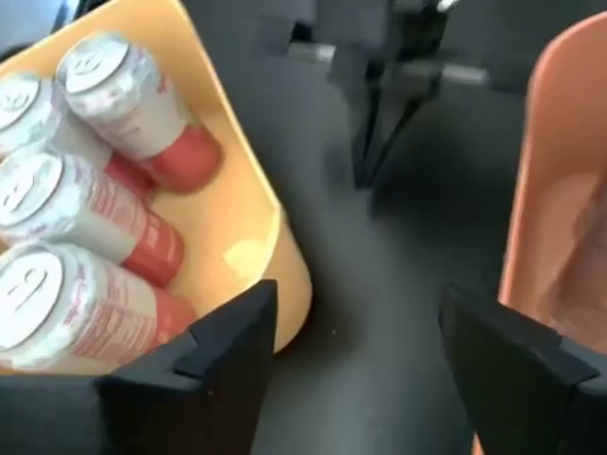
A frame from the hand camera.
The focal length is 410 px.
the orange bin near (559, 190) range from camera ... 25.3 cm
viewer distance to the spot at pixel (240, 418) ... 7.6 cm
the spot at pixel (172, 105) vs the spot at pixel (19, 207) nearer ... the spot at pixel (19, 207)
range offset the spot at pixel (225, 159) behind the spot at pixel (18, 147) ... 7.6 cm
